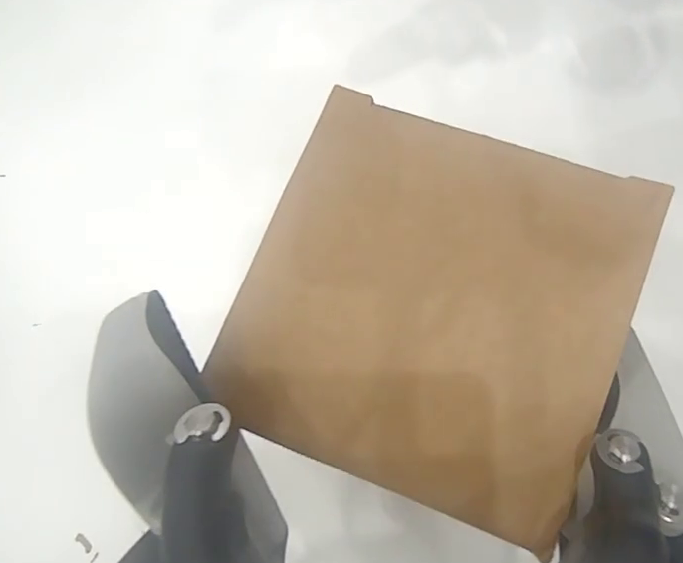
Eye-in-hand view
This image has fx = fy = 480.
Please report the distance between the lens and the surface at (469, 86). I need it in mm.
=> ~208 mm.
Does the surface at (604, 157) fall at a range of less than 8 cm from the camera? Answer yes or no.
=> No.
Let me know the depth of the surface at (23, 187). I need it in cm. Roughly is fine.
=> ~24 cm.
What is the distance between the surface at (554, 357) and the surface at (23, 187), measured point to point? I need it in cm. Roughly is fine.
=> ~25 cm.
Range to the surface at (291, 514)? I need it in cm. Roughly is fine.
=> ~17 cm.
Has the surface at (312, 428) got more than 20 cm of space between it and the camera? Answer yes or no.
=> No.
